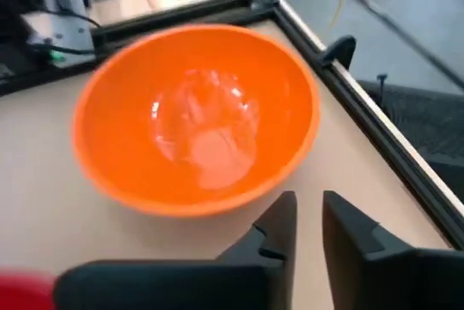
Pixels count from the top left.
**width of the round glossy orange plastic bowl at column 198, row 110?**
around 22.2 cm

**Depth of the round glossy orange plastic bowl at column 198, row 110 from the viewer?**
around 35.3 cm

